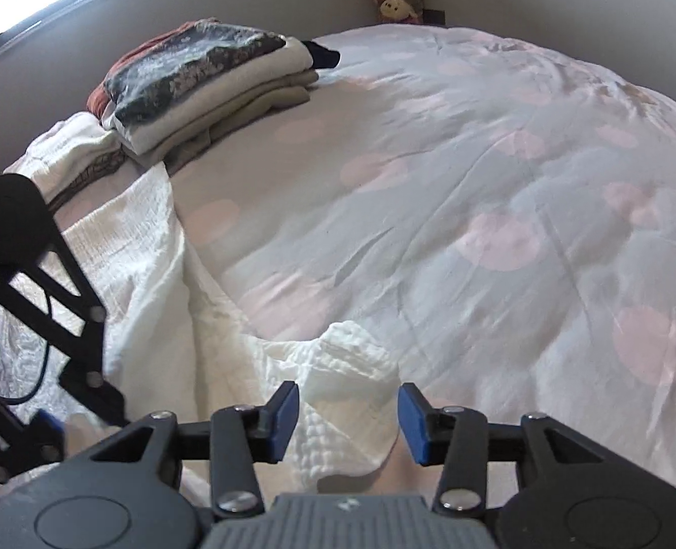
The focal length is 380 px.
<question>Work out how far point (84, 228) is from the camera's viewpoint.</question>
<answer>around 375 mm</answer>
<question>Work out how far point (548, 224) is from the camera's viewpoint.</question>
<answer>around 291 mm</answer>
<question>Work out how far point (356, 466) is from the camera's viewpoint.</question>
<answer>around 172 mm</answer>
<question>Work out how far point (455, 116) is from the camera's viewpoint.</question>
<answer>around 445 mm</answer>
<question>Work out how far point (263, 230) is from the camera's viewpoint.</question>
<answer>around 338 mm</answer>
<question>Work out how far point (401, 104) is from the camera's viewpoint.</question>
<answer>around 489 mm</answer>
